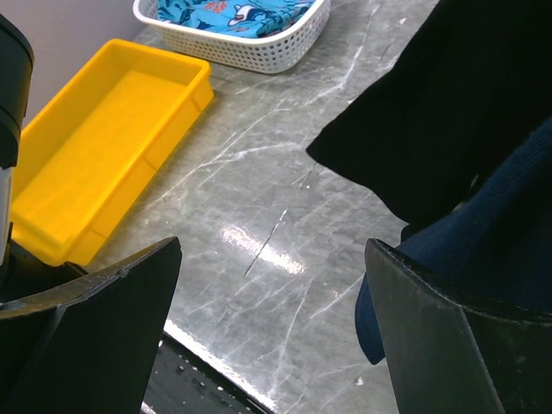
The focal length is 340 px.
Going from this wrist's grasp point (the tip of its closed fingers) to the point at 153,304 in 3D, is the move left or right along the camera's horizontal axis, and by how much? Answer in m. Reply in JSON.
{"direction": "left", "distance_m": 0.040}

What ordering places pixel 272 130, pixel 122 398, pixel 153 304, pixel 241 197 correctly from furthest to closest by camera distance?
pixel 272 130 > pixel 241 197 > pixel 153 304 > pixel 122 398

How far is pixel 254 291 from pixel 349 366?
139mm

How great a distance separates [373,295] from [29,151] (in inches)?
25.51

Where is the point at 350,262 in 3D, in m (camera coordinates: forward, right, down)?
(0.412, 0.082, 0.069)

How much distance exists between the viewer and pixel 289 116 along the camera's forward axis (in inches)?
21.04

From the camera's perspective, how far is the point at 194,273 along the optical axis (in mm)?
447

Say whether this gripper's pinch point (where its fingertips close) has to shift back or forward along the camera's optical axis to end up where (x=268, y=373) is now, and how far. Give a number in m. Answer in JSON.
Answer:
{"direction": "forward", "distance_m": 0.225}

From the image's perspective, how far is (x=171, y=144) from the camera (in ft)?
1.762

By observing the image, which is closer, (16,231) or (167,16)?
(16,231)

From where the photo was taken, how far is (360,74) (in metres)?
0.545

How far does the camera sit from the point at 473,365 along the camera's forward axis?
0.210 feet

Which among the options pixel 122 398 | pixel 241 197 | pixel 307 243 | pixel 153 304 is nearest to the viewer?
pixel 122 398

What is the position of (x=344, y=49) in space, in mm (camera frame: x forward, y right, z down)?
(578, 106, -267)

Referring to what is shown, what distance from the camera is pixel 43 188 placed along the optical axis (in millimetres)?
571

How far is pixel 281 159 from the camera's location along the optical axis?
50.0 cm

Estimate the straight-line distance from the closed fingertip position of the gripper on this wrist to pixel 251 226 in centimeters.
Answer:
31.4

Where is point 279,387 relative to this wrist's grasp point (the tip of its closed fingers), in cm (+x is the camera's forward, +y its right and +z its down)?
(21.7, 0.2, 17.9)

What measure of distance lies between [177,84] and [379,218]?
1.436ft

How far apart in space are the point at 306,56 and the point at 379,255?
0.538 m

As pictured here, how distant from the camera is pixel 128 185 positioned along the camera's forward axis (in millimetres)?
491

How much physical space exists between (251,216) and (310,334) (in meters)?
0.172

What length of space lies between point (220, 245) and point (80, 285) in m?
0.368

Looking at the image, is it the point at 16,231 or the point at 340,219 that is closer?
the point at 340,219

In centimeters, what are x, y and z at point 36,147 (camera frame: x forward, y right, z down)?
(57.5, -42.2, -10.0)

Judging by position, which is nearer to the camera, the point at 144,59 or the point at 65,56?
the point at 144,59

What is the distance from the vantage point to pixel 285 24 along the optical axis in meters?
0.541
